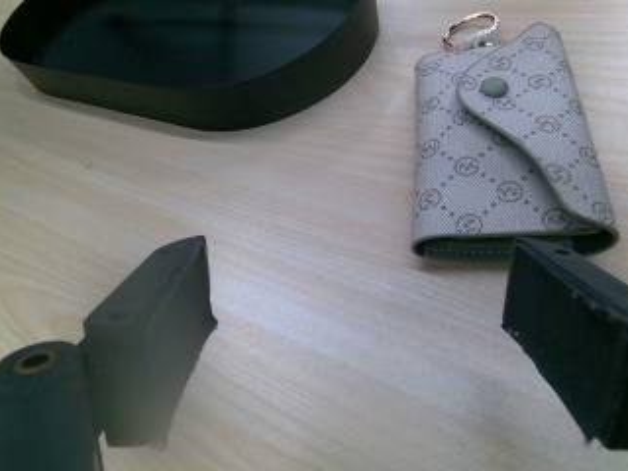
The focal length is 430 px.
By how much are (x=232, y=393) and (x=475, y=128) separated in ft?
0.439

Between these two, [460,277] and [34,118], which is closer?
[460,277]

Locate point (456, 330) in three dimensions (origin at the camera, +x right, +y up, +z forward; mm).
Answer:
(49, -33, 146)

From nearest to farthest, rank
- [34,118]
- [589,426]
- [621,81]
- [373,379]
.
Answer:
[589,426]
[373,379]
[621,81]
[34,118]

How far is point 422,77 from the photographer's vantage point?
19.1cm

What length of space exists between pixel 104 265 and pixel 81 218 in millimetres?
40

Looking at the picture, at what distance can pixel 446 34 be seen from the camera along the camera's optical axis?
22.8 centimetres

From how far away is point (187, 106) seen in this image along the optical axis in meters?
0.227

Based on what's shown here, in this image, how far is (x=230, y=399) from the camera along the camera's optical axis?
0.500 ft

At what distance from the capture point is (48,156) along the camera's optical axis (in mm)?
265

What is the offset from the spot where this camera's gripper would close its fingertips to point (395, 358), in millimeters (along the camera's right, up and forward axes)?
(18, -36, 34)

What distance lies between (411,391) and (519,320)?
0.059 metres

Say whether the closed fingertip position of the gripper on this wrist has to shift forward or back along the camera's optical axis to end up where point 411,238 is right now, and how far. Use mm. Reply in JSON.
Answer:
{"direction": "forward", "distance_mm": 43}

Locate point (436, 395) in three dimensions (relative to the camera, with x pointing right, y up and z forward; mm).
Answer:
(39, -51, 136)

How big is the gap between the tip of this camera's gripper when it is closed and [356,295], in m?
0.053

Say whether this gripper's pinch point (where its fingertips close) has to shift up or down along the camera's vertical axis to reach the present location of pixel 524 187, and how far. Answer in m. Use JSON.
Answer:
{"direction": "up", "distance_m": 0.023}

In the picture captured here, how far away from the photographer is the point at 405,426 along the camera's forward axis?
0.134 m

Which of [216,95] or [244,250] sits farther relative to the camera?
[216,95]

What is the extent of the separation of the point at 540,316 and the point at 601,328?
0.017 meters

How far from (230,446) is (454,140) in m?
0.136

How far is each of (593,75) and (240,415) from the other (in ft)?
0.683

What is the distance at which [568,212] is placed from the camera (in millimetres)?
136

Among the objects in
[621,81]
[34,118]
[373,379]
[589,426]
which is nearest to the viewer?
[589,426]

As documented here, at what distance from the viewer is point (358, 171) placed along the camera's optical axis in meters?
0.195

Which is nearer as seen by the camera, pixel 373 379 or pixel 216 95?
pixel 373 379

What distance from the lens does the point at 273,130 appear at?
0.225 m

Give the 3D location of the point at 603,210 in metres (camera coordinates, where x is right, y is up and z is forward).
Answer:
(0.090, 0.008, 0.131)
